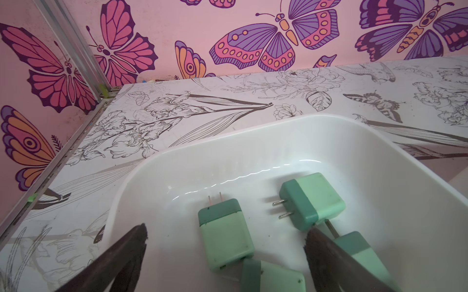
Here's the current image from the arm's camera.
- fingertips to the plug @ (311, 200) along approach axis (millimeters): 54
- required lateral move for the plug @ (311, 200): right
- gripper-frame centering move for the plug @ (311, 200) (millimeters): right 81, then down 28
